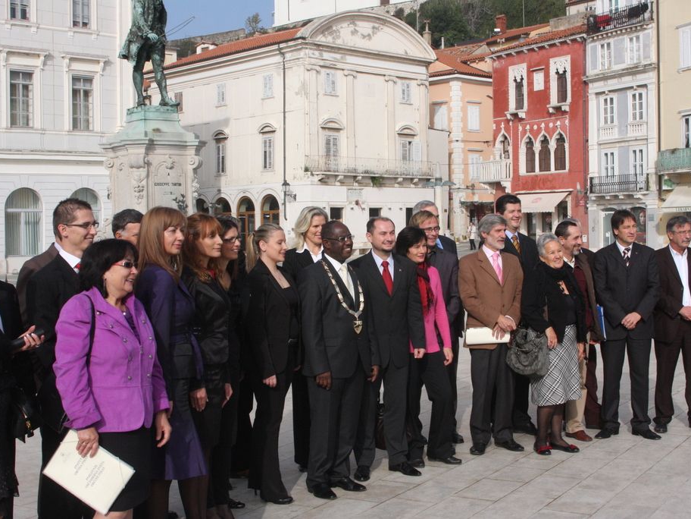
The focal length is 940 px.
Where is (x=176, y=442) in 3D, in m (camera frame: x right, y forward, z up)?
(-0.94, 5.26, -1.02)

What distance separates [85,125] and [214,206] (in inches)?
591

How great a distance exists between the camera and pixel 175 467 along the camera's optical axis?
5.24m

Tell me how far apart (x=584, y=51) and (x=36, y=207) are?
2737 centimetres

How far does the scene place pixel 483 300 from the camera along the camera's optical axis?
7973mm

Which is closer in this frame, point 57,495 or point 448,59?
point 57,495

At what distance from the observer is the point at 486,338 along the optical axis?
791 centimetres

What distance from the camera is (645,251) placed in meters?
8.57

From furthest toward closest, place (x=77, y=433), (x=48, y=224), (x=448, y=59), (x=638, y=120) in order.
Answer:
(x=448, y=59) → (x=638, y=120) → (x=48, y=224) → (x=77, y=433)

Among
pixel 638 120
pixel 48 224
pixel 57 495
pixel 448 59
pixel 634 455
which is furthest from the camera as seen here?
pixel 448 59

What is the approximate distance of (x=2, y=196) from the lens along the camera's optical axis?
3336 cm

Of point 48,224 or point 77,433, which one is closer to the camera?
point 77,433

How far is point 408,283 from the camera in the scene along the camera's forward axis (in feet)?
24.1

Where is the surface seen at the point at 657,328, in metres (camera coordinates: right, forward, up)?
(2.92, 8.77, -0.65)

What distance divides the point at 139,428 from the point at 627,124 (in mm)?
43048

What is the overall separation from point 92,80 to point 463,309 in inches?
1178

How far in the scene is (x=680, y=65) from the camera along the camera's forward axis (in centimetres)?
4195

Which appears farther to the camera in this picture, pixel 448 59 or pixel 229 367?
pixel 448 59

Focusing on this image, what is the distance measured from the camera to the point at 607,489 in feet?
22.0

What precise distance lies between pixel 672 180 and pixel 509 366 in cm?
3731

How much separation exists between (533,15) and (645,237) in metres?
35.1

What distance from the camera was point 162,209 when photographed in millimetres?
5535

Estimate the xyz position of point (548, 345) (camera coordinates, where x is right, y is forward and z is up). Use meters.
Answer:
(1.70, 7.89, -0.72)
